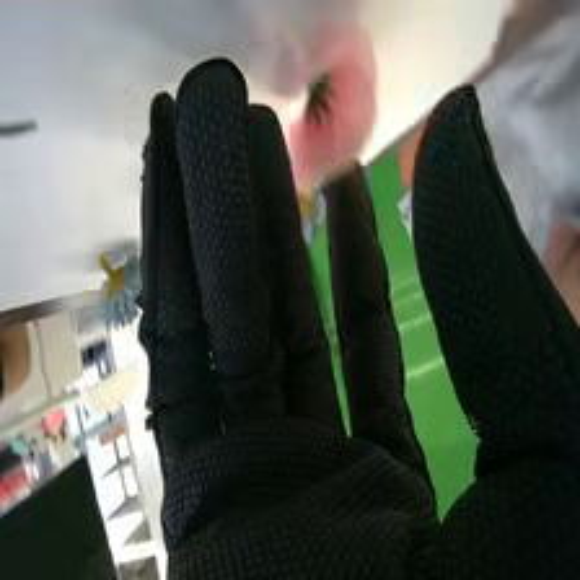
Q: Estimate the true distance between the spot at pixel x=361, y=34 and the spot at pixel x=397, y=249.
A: about 1130 mm
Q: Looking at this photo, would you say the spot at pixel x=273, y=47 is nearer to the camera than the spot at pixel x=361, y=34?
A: yes
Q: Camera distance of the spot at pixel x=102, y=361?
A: about 3053 mm
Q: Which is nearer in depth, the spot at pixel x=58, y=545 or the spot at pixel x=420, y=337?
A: the spot at pixel x=58, y=545
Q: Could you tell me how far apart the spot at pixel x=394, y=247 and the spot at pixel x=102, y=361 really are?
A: about 3095 mm
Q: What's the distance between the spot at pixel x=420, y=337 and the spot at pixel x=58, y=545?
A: about 1232 mm
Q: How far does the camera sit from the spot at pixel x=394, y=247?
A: about 1201 mm
